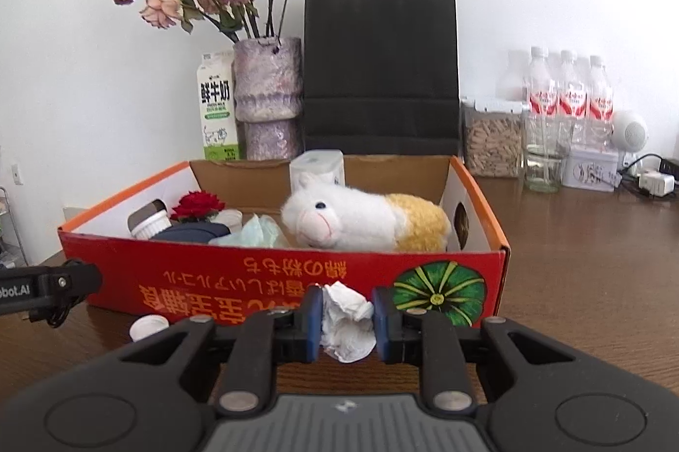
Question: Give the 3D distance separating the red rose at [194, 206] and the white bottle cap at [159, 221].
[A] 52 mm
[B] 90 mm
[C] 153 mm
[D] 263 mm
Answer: [A] 52 mm

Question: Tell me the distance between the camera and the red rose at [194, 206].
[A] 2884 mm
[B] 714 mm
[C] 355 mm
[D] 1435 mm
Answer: [C] 355 mm

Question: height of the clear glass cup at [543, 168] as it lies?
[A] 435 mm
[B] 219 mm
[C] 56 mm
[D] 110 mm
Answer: [C] 56 mm

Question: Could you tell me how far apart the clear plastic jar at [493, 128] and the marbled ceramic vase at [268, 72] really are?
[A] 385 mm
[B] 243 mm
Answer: [A] 385 mm

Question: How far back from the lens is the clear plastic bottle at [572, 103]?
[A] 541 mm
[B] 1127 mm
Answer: [A] 541 mm

